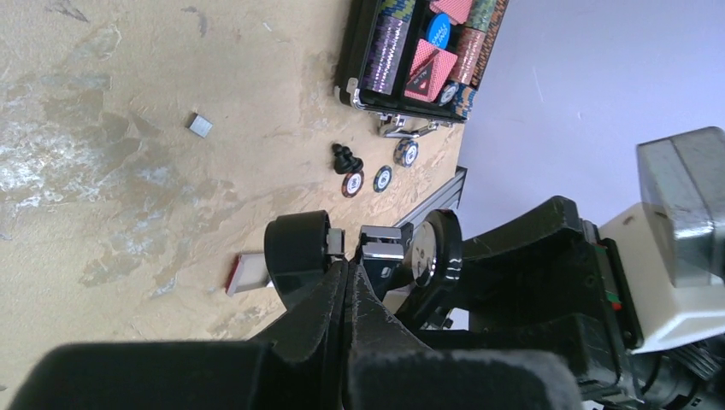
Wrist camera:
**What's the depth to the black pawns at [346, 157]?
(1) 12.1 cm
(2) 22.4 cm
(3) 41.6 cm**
(3) 41.6 cm

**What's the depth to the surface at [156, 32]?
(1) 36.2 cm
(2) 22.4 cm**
(2) 22.4 cm

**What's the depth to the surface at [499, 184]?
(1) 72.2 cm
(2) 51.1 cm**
(1) 72.2 cm

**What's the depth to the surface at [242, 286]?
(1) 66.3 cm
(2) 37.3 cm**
(2) 37.3 cm

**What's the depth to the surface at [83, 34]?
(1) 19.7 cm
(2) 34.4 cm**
(1) 19.7 cm

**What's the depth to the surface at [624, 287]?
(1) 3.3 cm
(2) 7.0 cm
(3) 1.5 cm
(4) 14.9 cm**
(4) 14.9 cm

